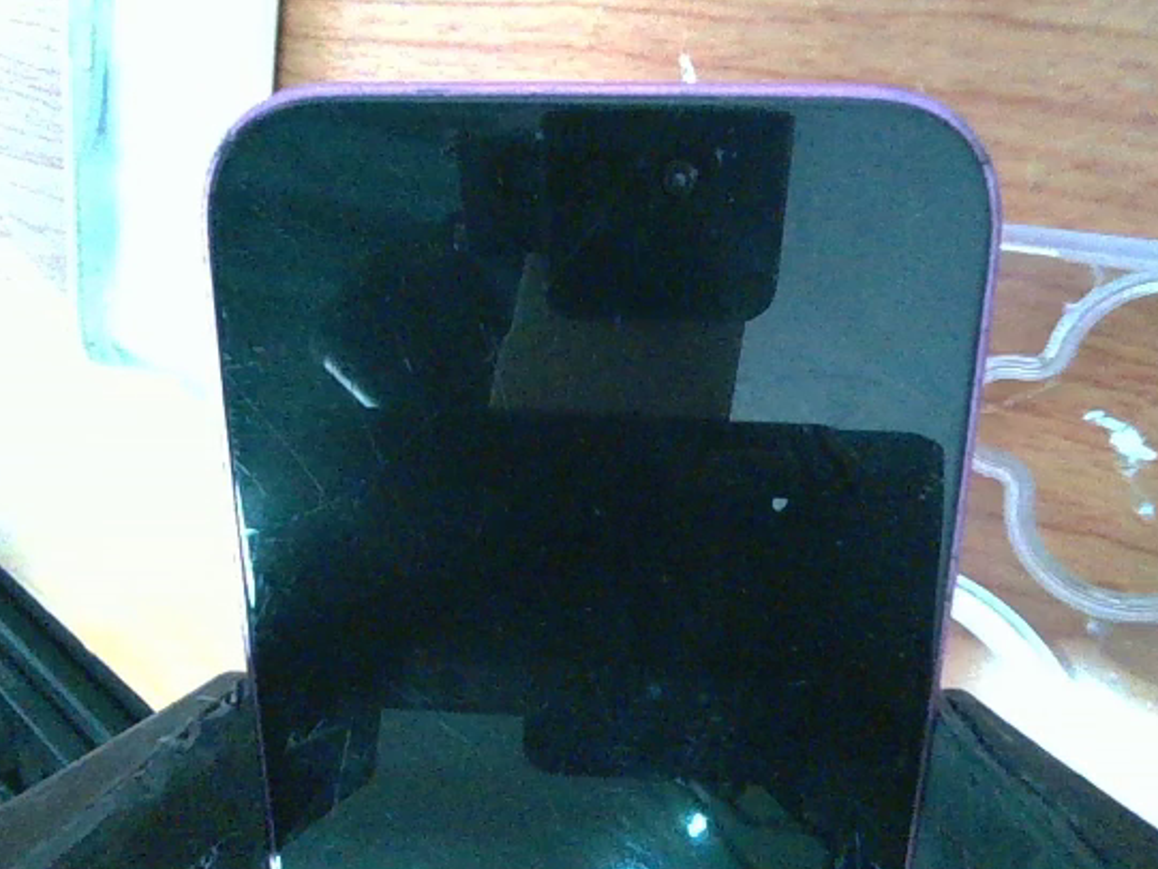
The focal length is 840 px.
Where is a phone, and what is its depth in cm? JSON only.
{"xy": [598, 369], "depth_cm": 7.5}
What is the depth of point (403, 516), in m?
0.08
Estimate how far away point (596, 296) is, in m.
0.07
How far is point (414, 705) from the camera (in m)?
0.08
